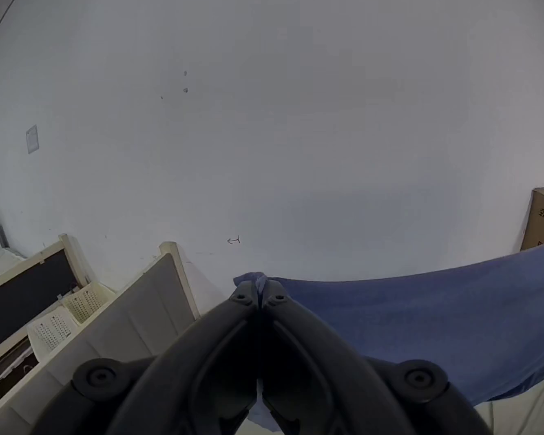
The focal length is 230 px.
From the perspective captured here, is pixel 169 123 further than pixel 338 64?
Yes

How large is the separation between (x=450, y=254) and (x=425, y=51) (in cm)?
70.8

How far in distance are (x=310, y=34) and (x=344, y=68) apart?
0.144m

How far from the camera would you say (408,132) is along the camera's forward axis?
1.919ft

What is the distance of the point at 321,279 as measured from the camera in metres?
0.832

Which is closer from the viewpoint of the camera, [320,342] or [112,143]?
[320,342]

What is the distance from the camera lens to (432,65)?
0.482 meters

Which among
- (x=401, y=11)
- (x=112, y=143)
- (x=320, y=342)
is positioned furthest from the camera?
(x=112, y=143)

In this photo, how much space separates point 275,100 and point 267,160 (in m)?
0.187

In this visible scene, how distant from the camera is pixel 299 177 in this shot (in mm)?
699

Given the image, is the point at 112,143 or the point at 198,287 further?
the point at 198,287

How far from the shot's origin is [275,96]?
0.611m

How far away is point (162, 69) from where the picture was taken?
24.30 inches

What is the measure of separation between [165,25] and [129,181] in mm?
614

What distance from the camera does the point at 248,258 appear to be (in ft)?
2.772

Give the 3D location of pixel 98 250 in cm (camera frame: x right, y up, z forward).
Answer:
(-91.6, -21.2, 101.1)

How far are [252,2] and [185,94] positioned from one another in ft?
1.230

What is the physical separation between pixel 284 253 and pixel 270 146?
1.221 feet

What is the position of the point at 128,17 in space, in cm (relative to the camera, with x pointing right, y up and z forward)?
(-55.6, 74.8, 53.6)

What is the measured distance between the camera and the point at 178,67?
2.000ft

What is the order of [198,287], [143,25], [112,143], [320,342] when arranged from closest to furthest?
[320,342] < [143,25] < [112,143] < [198,287]

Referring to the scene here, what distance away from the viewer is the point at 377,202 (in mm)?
688

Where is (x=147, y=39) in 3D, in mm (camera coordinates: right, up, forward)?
(-446, 622, 573)
